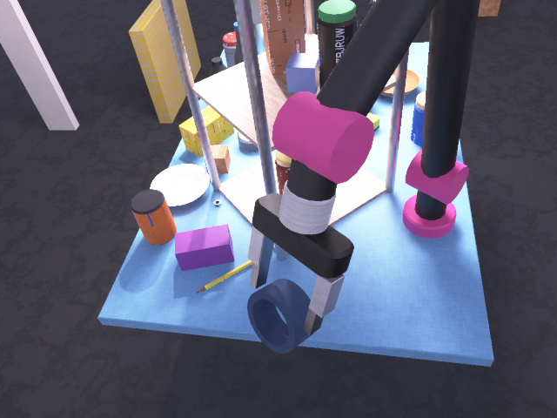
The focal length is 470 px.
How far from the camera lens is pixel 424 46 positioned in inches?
59.23

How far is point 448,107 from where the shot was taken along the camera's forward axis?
0.75 m

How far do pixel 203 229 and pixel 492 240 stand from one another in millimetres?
1363

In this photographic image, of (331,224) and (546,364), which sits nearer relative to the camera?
(331,224)

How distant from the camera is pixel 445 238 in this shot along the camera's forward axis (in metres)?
0.97

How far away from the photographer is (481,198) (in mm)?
2051

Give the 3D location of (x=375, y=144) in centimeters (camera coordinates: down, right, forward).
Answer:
(-16.5, 24.7, 120.1)

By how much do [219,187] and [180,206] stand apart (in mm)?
104

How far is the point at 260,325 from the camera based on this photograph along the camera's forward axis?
0.73 metres

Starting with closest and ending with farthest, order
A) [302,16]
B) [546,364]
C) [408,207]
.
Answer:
[302,16]
[408,207]
[546,364]

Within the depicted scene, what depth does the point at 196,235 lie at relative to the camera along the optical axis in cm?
96.8

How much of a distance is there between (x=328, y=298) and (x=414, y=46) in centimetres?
116.3

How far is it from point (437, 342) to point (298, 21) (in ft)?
2.05

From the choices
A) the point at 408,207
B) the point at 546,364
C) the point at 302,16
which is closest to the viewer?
the point at 302,16

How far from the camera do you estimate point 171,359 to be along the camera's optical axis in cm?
167.1

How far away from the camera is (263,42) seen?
1.46 m

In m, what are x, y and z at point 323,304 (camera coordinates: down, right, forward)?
(0.125, 0.059, 0.616)

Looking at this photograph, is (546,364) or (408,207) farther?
(546,364)

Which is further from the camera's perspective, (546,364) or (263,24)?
(546,364)

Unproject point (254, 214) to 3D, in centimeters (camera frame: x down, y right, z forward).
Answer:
(0.8, -3.3, 64.1)

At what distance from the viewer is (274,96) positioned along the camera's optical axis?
87.9 cm

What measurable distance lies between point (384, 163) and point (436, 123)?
0.37 m

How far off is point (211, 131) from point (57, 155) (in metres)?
1.72
